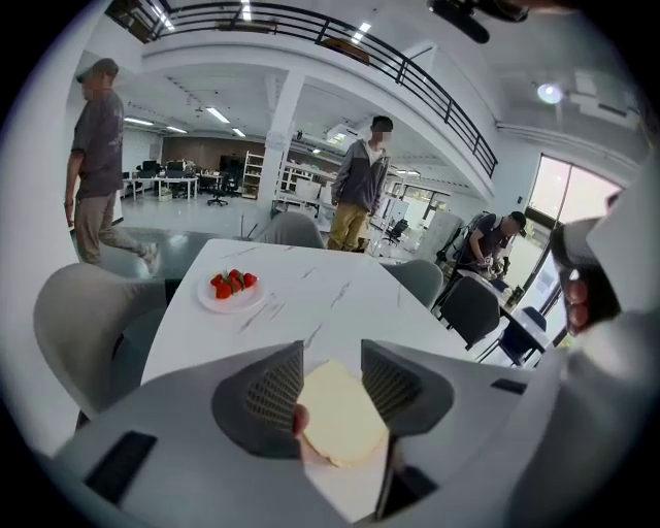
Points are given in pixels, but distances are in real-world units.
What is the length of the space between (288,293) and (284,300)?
28mm

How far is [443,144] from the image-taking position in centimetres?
202.2

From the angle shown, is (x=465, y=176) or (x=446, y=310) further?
(x=465, y=176)

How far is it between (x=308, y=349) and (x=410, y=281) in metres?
0.873

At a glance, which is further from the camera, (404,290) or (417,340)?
(404,290)

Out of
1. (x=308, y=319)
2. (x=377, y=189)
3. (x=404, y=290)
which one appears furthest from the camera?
(x=377, y=189)

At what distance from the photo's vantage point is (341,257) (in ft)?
2.077

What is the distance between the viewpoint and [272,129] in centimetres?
143.7

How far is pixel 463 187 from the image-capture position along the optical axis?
3.415m

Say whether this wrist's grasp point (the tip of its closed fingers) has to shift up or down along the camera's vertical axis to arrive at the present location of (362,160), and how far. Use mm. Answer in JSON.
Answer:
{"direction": "up", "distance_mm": 962}

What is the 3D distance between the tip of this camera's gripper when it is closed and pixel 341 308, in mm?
263

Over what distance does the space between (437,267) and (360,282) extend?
648 mm

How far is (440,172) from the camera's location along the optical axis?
10.796 feet

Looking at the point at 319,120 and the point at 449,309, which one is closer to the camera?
the point at 449,309

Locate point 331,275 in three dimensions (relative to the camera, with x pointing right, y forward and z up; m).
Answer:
(0.003, 0.487, -0.038)

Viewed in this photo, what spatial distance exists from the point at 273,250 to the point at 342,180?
113.6 cm

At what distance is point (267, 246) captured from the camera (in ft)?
1.743

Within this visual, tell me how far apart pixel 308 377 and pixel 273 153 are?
215.8 cm

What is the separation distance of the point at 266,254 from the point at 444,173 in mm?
4879

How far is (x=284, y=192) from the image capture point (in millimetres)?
2061

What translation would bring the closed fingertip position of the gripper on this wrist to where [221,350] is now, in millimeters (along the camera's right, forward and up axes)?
(-179, 85, -82)

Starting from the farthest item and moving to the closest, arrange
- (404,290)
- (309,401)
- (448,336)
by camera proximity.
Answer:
(404,290) → (448,336) → (309,401)

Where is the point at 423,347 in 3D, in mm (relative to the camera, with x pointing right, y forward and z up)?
(222, 314, -200)

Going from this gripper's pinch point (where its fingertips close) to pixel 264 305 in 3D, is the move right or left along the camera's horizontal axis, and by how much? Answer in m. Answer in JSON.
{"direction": "left", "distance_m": 0.146}

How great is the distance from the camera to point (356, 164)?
1233 millimetres

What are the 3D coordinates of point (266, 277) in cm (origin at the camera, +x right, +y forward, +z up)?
(-16.6, 38.4, -3.7)

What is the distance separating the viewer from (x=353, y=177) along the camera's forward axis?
4.248ft
